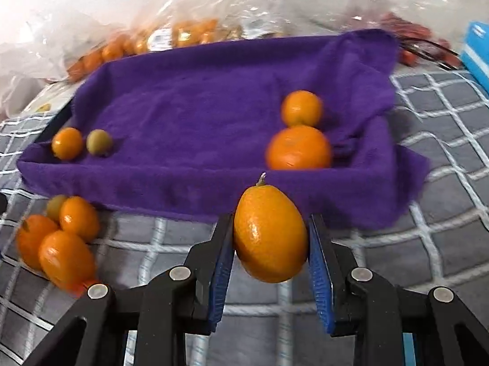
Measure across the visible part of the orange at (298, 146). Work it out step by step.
Physical size ≈ 4.0 cm
Edges: (267, 148), (330, 146)
Apparent size = √((330 − 267)² + (148 − 146)²) = 63 px
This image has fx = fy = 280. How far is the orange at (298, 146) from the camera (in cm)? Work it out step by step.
Distance from the camera = focal length × physical size / apparent size = 280 × 4.0 / 63 = 17.8 cm
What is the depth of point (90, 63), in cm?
39.7
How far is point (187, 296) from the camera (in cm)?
7.1
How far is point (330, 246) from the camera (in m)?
0.093
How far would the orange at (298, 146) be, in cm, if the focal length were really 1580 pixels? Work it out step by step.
Distance from the camera = focal length × physical size / apparent size = 1580 × 4.0 / 63 = 100.3 cm
